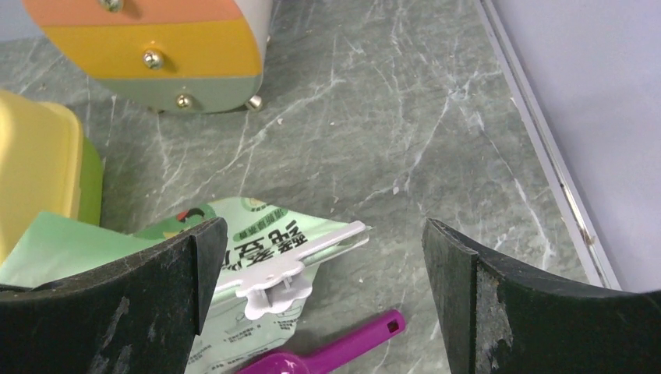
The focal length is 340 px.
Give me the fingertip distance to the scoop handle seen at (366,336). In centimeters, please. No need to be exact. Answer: 24 centimeters
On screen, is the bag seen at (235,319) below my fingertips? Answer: yes
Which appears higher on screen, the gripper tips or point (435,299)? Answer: the gripper tips
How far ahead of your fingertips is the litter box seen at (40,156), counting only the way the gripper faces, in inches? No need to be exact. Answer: 7 inches
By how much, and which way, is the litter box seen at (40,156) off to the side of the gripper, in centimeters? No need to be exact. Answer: 31 centimeters left
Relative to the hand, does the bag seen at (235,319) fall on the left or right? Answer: left
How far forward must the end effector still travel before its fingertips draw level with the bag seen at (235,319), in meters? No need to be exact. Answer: 0.02 meters
